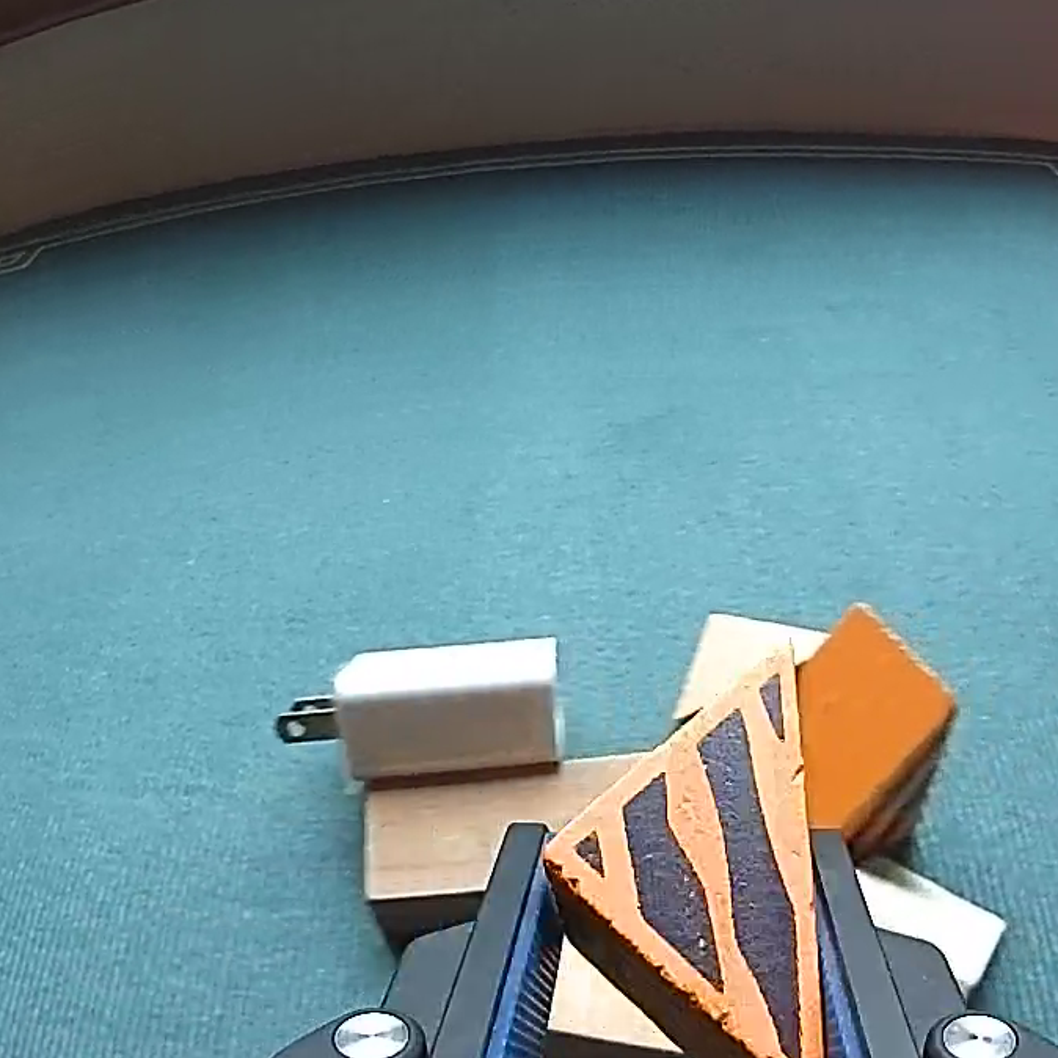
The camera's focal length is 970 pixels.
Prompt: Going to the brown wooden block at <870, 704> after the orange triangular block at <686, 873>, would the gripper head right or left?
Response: right

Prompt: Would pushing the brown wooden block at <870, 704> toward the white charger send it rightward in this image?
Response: no

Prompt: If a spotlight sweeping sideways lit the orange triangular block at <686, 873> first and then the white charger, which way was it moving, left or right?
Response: left

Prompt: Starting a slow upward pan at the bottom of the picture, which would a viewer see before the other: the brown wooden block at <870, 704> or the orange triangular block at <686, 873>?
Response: the orange triangular block

